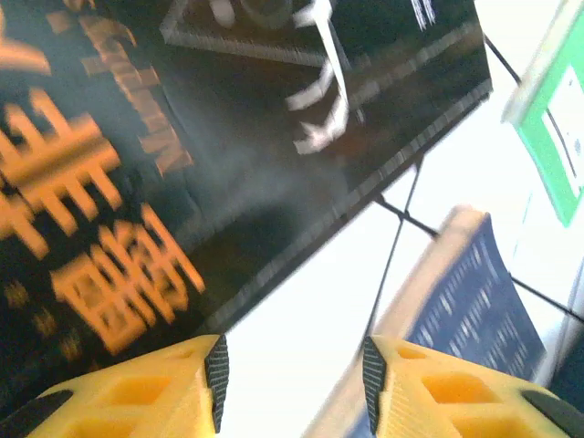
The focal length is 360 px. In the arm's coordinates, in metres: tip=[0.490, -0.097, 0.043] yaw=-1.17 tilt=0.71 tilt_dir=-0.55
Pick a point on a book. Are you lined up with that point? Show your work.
Book: at (457, 306)
Spot straight below the gripper: (243, 319)
Error right in the picture ≈ 0.101 m
Error up in the picture ≈ -0.009 m (measured parallel to the ground, though from here the point appears above the landing spot)
Picture right, in the arm's axes = (cos(yaw), sin(yaw)) = (cos(-1.17), sin(-1.17)) = (0.390, -0.921)
Picture up, in the arm's axes = (-sin(yaw), cos(yaw)) = (0.921, 0.390)
Move = error right · picture right + error up · picture up = 0.101 · (0.390, -0.921) + (-0.009) · (0.921, 0.390) = (0.031, -0.097) m
New position = tip + move = (0.490, -0.097) + (0.031, -0.097) = (0.521, -0.194) m
Length of the move = √(0.031² + (-0.097)²) = 0.102 m
Lined up (within 0.02 m)? 0.102 ≥ 0.02, so no
